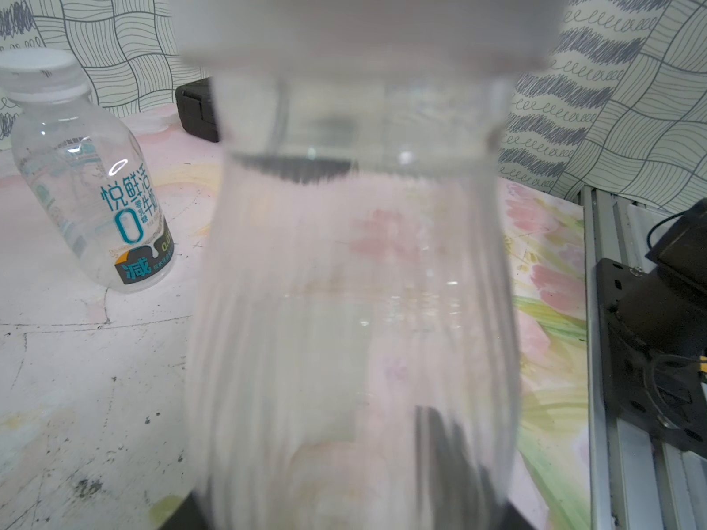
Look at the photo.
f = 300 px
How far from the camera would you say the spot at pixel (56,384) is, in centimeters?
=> 20.4
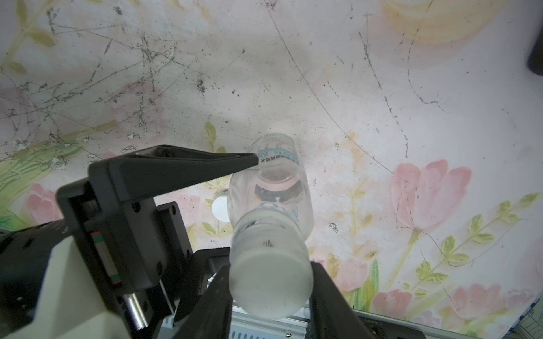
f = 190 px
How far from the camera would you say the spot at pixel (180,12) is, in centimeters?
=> 20.7
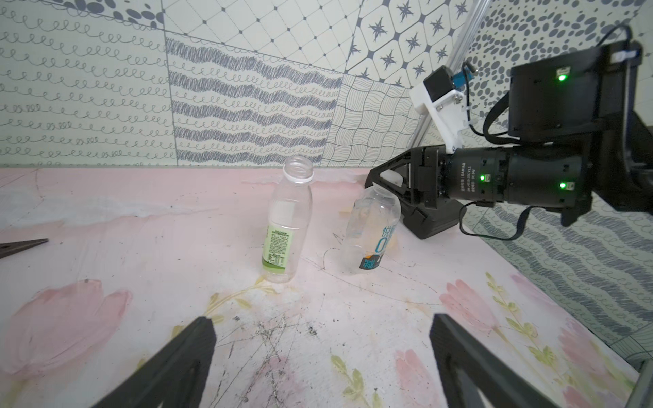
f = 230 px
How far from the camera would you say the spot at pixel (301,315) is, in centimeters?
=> 35.3
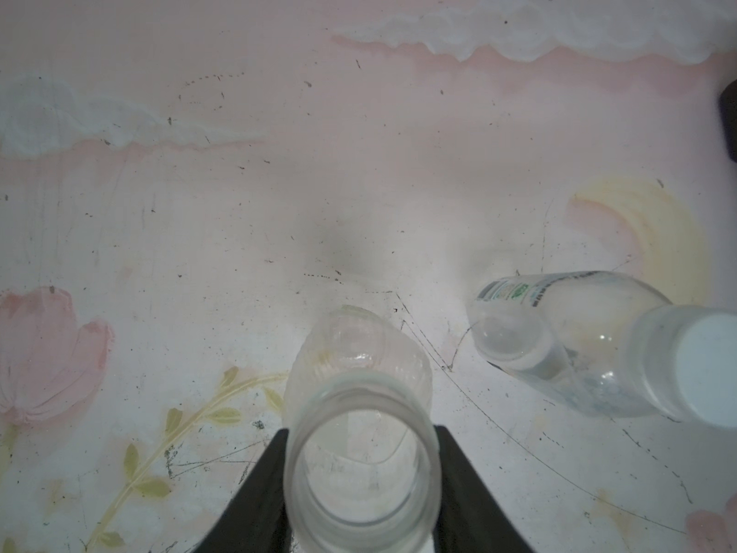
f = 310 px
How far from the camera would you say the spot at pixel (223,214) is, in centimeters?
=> 26.9
